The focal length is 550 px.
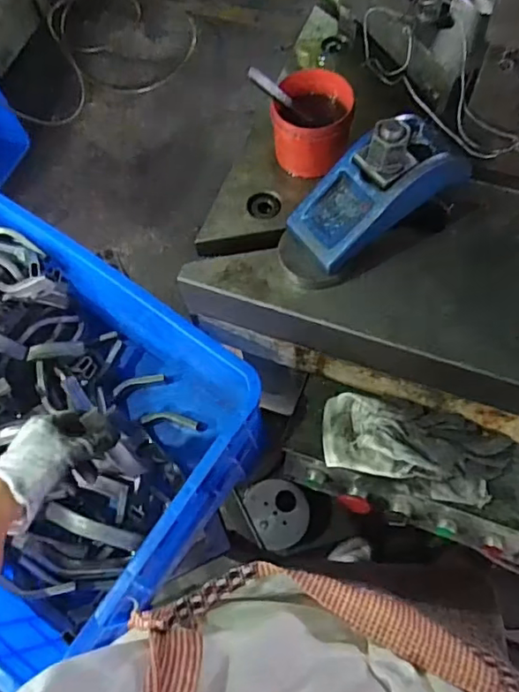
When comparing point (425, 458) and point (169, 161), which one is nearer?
point (425, 458)

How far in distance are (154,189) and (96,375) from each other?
111.3cm

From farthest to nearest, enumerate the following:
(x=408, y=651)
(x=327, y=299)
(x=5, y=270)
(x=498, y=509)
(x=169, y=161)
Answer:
(x=169, y=161) → (x=5, y=270) → (x=498, y=509) → (x=327, y=299) → (x=408, y=651)

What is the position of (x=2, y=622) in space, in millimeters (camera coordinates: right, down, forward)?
(-253, 273, 546)

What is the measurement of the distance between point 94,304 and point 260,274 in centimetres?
32.0

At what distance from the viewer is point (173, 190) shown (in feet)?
5.559

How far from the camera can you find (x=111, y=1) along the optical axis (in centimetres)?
204.8

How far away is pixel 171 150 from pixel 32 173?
43.9 centimetres

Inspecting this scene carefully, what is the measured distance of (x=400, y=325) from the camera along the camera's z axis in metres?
0.497

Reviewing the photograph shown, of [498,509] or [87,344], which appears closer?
[498,509]

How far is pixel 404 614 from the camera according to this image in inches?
10.68

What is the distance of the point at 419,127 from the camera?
0.497m

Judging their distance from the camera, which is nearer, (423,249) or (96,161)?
(423,249)

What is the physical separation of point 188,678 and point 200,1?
92.21 inches

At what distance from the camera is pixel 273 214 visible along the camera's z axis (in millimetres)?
566

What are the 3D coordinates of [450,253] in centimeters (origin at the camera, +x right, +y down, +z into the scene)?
(18.1, -8.8, 52.6)

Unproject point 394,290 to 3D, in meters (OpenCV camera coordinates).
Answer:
(0.123, -0.050, 0.507)

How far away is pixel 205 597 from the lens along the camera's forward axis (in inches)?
10.66

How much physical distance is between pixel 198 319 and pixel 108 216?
1207 millimetres

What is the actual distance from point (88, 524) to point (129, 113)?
1.577 metres

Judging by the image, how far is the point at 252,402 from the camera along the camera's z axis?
54.6 cm

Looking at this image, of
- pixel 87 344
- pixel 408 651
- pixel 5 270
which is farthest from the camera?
pixel 87 344

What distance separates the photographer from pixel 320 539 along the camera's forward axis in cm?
125.8
